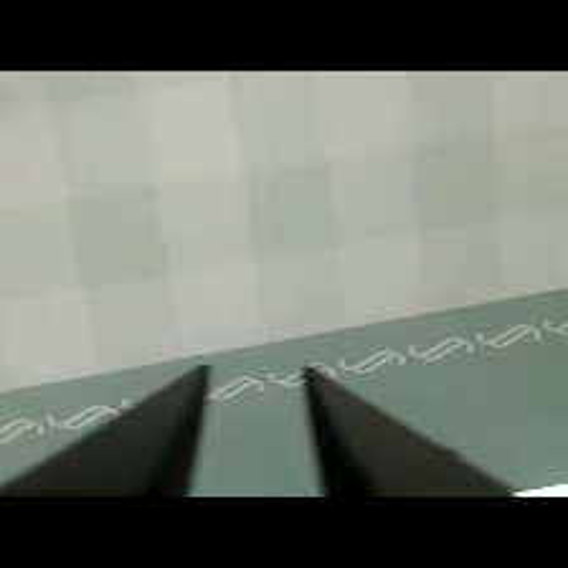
- pixel [130, 168] depth estimate: 10.6in
- camera depth of pixel [556, 264]: 11.9in
- pixel [211, 333] depth estimate: 11.4in
- distance camera to pixel [333, 115]: 10.9in
